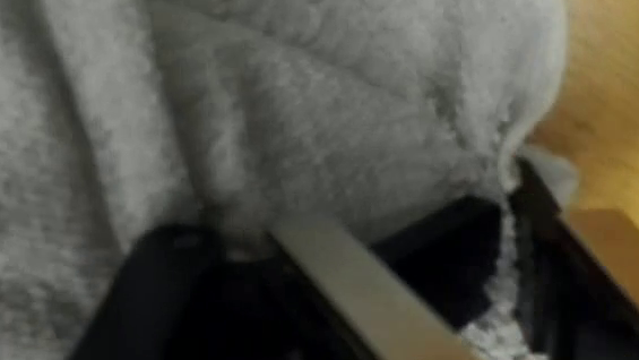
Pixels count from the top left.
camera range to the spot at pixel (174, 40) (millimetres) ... 144
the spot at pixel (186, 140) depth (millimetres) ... 142
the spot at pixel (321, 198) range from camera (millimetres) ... 149
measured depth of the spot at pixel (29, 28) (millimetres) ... 137
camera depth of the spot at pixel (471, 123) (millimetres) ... 156
